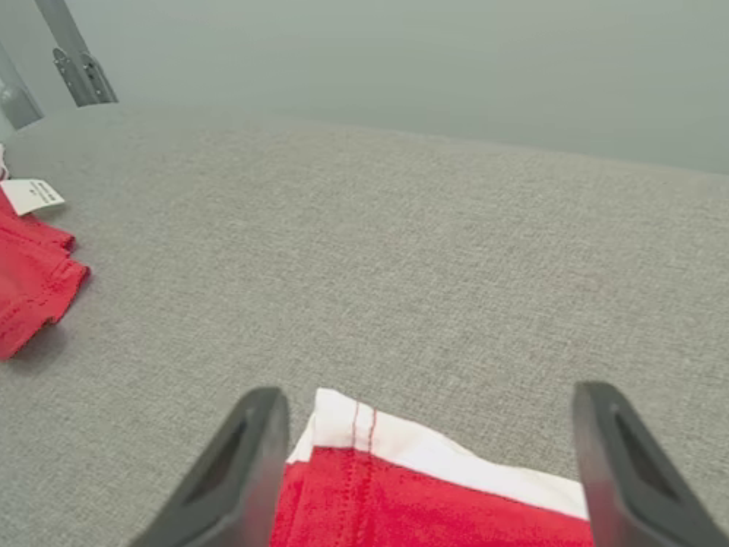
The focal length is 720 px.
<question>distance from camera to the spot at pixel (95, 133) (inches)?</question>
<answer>23.0 in.</answer>
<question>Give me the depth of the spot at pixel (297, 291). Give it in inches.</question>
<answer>About 14.3 in.</answer>
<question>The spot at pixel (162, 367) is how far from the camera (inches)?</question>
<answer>Estimated at 13.4 in.</answer>
